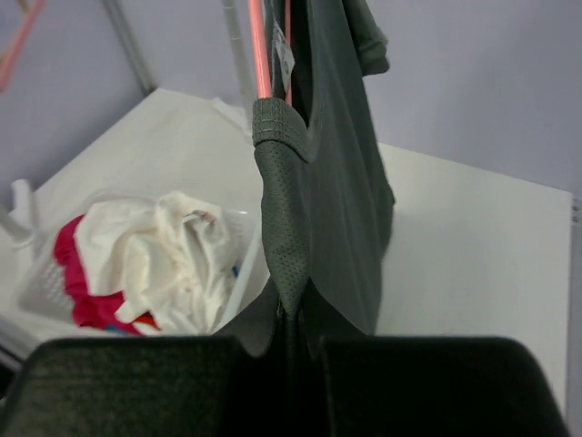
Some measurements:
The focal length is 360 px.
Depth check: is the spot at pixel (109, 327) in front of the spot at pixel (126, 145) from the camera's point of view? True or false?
true
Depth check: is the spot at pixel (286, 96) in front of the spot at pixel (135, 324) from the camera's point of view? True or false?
true
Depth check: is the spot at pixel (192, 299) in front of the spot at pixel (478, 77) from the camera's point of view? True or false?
true
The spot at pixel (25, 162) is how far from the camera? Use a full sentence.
The picture puts the spot at pixel (25, 162) at a depth of 82.8 centimeters.
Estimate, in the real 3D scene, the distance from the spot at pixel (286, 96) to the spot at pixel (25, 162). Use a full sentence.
Between the spot at pixel (286, 96) and the spot at pixel (25, 162), the distance is 95.0 centimeters.
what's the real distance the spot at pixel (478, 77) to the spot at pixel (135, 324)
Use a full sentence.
From the spot at pixel (478, 77) to the spot at pixel (135, 324) it is 70.7 centimeters.
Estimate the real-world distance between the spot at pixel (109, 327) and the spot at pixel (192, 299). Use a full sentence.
Taking depth into account, the spot at pixel (109, 327) and the spot at pixel (192, 299) are 12.4 centimeters apart.
